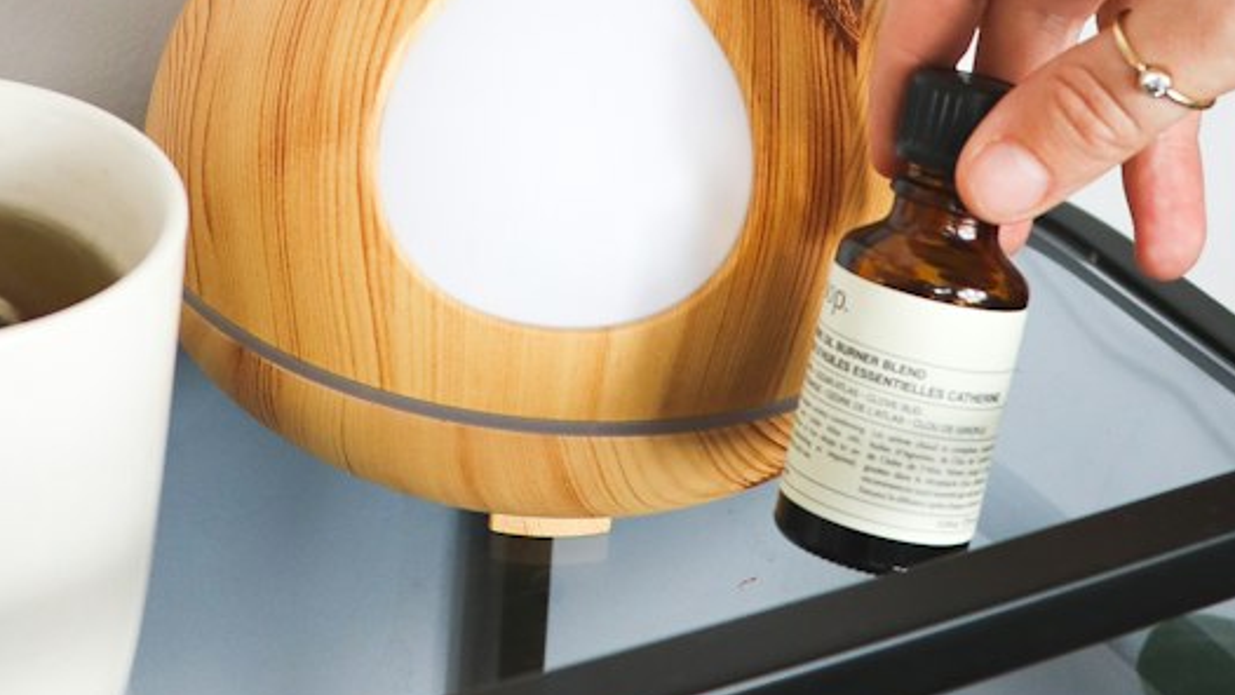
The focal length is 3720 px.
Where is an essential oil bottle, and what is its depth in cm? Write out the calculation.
Position in the image: (909, 358)
Endpoints: (867, 569), (961, 76)
Size in the image = sqrt((961 - 867)^2 + (569 - 76)^2) = 502 px
Physical size: about 7.1 cm
Distance = focal length * physical size / size in the image = 3720 * 7.1 / 502 = 52.6 cm
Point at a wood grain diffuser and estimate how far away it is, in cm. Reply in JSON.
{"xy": [529, 118], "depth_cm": 55.2}
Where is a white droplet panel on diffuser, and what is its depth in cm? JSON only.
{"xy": [567, 92], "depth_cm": 55.4}
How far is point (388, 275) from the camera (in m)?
0.554
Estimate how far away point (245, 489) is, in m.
0.626
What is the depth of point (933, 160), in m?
0.539
